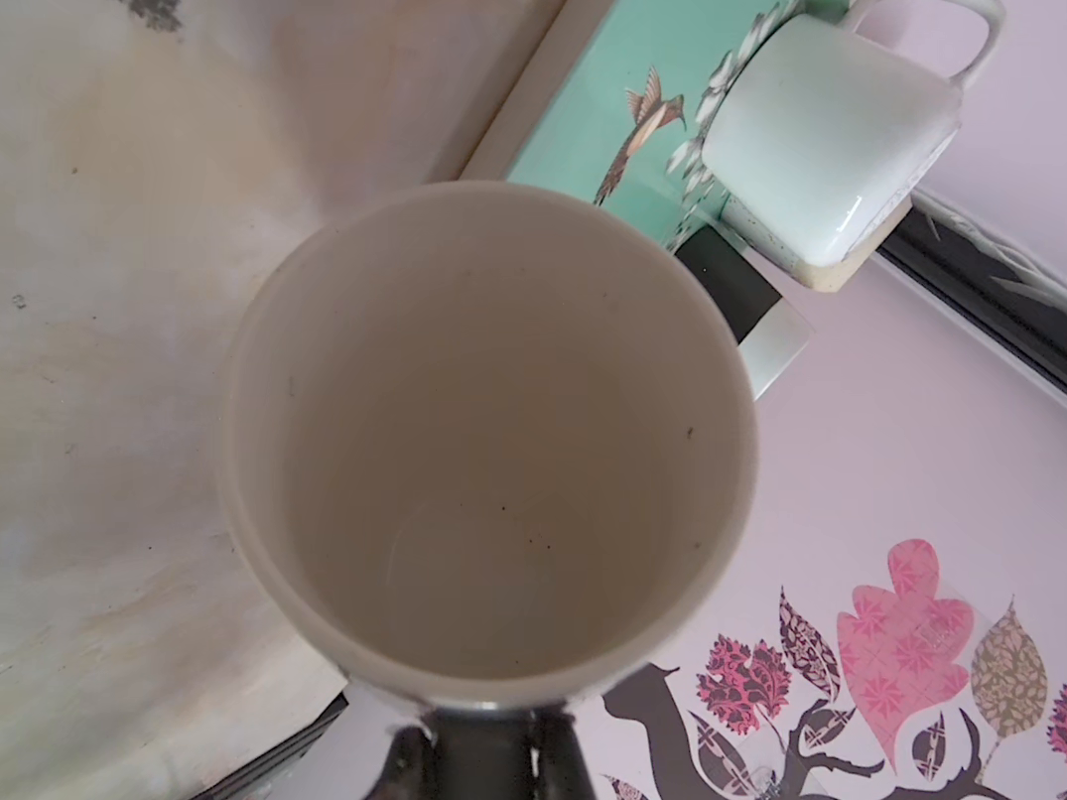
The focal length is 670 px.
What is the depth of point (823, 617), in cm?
63.2
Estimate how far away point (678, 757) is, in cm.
65.1
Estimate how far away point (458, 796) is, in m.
0.082
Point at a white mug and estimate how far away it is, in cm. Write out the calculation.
Position in the image: (834, 123)
Edge pixels: (770, 37), (929, 166)
Apparent size = √((929 − 770)² + (166 − 37)²) = 205 px
Actual size ≈ 9.2 cm
Depth = focal length × actual size / apparent size = 670 × 9.2 / 205 = 30.1 cm
